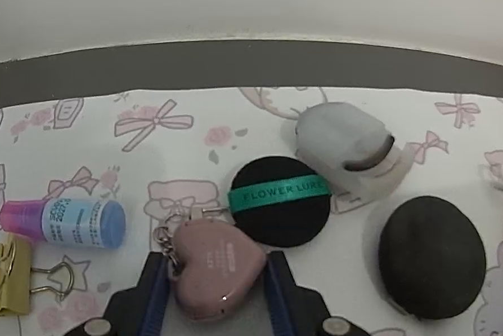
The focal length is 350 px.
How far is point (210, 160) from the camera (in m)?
0.162
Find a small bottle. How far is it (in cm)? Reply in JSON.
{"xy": [75, 222], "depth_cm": 12.4}
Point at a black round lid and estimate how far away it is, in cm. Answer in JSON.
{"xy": [431, 253], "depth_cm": 11.8}
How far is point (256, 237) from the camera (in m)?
0.132
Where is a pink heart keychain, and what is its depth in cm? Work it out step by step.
Position in the image: (222, 263)
Edges: (182, 270), (263, 267)
Span in the image = sqrt((263 - 182)^2 + (270 - 267)^2) = 81 px
True span ≈ 2.7 cm
Distance from the camera = focal length * true span / span in the image = 350 * 2.7 / 81 = 11.7 cm
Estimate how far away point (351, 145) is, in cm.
14.4
